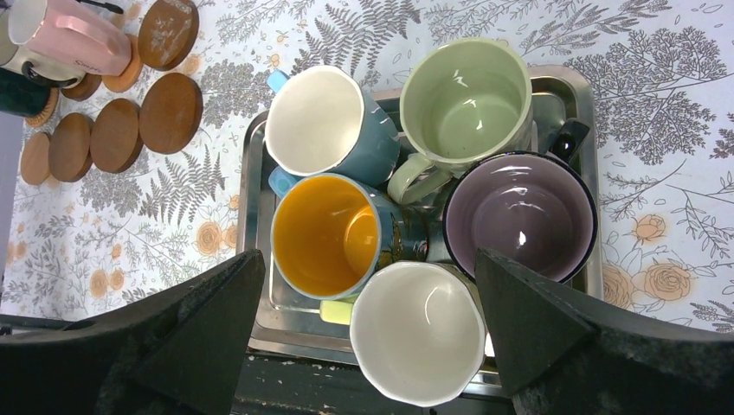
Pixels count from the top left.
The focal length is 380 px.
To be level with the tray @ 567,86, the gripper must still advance nineteen centimetres.
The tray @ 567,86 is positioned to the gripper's right.
